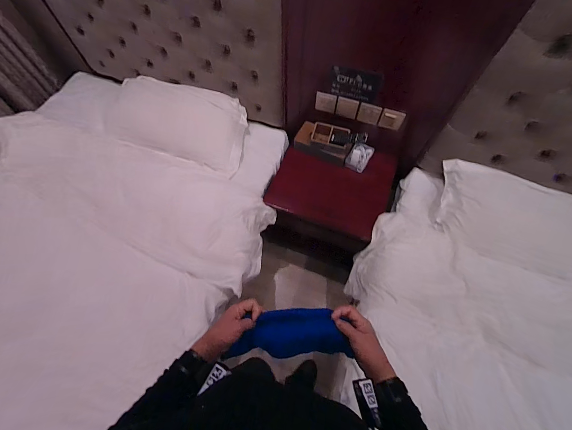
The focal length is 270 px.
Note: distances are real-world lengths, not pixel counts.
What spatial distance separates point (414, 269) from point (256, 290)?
83.5 centimetres

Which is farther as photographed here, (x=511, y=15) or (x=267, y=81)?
(x=267, y=81)

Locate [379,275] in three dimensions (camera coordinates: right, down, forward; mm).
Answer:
(355, 229, 1016)

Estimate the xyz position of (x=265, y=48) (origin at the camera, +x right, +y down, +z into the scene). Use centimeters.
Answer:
(-8.0, -64.8, 104.1)

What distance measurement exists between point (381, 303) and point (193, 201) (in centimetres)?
85.3

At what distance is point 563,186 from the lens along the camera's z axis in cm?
100.1

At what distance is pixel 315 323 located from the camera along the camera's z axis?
563mm

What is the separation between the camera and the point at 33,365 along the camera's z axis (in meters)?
0.856

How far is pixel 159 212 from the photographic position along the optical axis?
3.629ft

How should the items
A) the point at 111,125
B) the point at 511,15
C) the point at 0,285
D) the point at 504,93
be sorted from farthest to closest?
the point at 111,125
the point at 0,285
the point at 504,93
the point at 511,15

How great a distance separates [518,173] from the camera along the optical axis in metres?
1.030

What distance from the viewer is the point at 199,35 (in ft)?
3.481

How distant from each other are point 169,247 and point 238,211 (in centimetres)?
30.5

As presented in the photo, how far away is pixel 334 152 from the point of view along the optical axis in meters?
1.191

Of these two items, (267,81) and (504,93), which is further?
(267,81)

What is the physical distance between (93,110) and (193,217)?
33.60 inches

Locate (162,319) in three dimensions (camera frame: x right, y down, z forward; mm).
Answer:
(-440, 371, 952)

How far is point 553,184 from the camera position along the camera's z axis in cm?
101.9

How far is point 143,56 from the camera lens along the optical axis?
4.204 ft

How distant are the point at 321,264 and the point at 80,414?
1085mm

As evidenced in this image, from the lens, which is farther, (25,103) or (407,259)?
(25,103)

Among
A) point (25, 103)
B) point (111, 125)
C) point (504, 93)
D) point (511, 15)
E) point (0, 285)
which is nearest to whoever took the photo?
point (511, 15)

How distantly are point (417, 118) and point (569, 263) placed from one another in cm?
79.4
